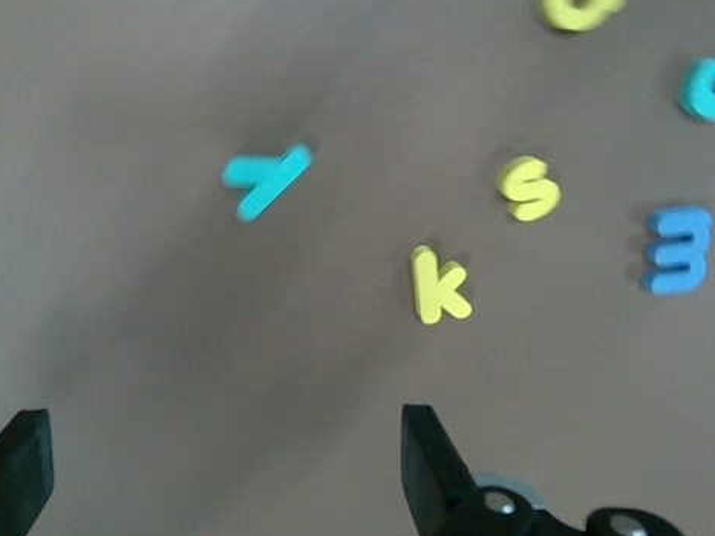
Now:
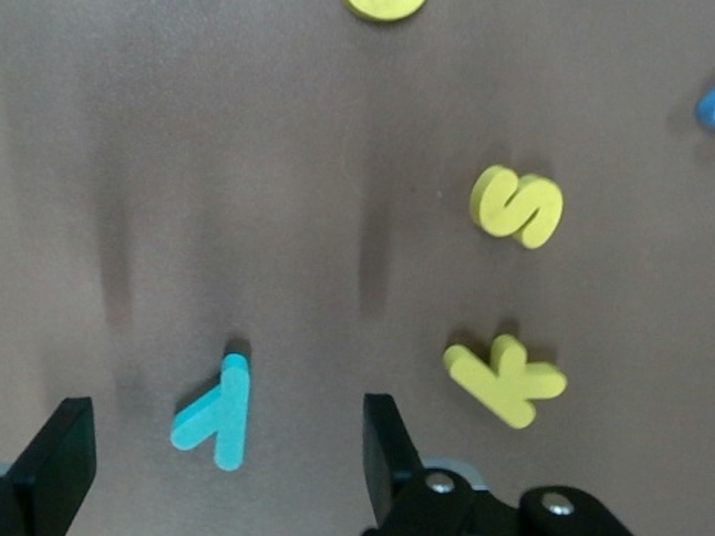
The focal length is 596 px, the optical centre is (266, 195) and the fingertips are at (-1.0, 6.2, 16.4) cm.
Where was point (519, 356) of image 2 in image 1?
[459, 278]
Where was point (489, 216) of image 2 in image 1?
[511, 181]
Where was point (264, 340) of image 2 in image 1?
[326, 155]
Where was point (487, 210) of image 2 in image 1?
[513, 177]
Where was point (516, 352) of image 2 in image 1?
[458, 275]
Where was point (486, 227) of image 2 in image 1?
[505, 186]
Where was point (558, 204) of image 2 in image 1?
[551, 204]
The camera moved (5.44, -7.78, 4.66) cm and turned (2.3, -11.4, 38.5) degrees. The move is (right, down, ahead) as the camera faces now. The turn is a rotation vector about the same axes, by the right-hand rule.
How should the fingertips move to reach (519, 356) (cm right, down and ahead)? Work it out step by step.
In image 1: (459, 278)
Lens distortion: small
With the camera's turn undone = (459, 278) rotated by (-2.3, 11.4, -38.5) degrees = (612, 117)
Parallax in y = 117 - 356 = -239 px
Pixels from centre = 117 - 195 = -78 px
Depth = (focal length * move down - pixels from centre * move ahead) / parallax = (596 * (-7.78) - (-78) * 4.66) / (-239) = (-4636.88 - (-363.48)) / (-239) = -4273.4 / (-239) = 17.9 cm
Right of the camera = (x - centre x) * depth / focal length = (519 - 266) * 17.9 / 596 = 7.6 cm
Down from the camera = (y - centre y) * depth / focal length = (356 - 195) * 17.9 / 596 = 4.8 cm
From the fingertips = (right, down, depth) - fingertips = (7.6, 4.8, 17.9) - (-1.0, 6.2, 16.4) = (8.6, -1.4, 1.5) cm
Is that point where the fingertips would close? no
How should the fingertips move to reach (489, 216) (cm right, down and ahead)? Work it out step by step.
In image 1: (511, 181)
Lens distortion: small
With the camera's turn undone = (511, 181) rotated by (-2.3, 11.4, -38.5) degrees = (590, -2)
Parallax in y = -2 - 216 = -218 px
Pixels from centre = -2 - 195 = -197 px
Depth = (focal length * move down - pixels from centre * move ahead) / parallax = (596 * (-7.78) - (-197) * 4.66) / (-218) = (-4636.88 - (-918.02)) / (-218) = -3718.86 / (-218) = 17.1 cm
Right of the camera = (x - centre x) * depth / focal length = (489 - 266) * 17.1 / 596 = 6.4 cm
Down from the camera = (y - centre y) * depth / focal length = (216 - 195) * 17.1 / 596 = 0.6 cm
From the fingertips = (right, down, depth) - fingertips = (6.4, 0.6, 17.1) - (-1.0, 6.2, 16.4) = (7.4, -5.6, 0.7) cm
Is that point where the fingertips would close? no
